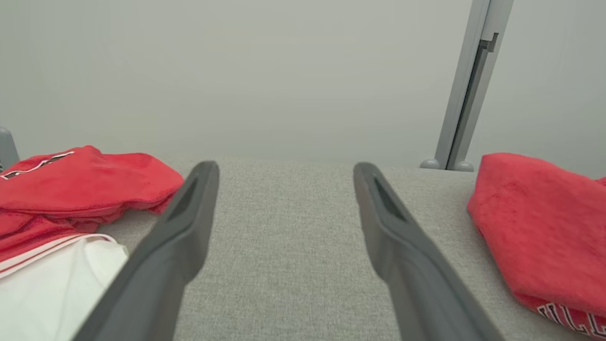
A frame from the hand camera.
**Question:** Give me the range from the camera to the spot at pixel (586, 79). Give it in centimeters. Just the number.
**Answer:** 65

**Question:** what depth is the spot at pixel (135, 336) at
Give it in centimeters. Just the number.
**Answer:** 6

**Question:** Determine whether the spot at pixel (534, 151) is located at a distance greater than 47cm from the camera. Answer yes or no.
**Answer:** yes

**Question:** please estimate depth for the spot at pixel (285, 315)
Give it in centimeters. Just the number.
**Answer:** 24

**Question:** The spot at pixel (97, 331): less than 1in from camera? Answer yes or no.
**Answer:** no

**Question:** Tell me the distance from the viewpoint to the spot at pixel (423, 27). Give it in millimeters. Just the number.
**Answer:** 622

